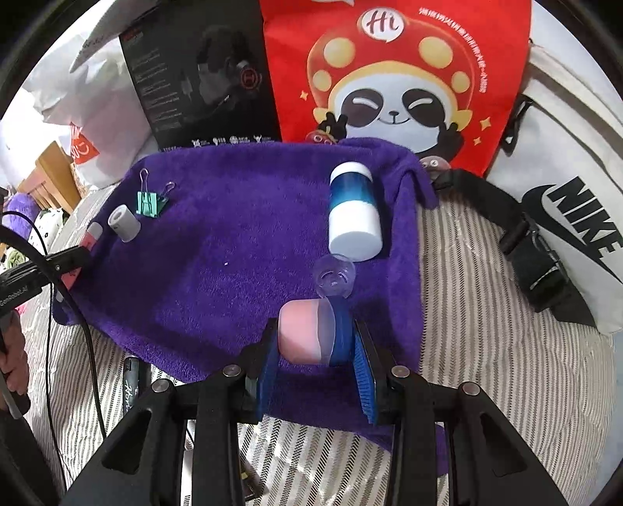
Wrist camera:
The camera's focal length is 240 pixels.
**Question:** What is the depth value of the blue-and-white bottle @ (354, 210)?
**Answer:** 15.2 centimeters

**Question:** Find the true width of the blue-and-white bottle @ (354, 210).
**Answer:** 3.4 centimeters

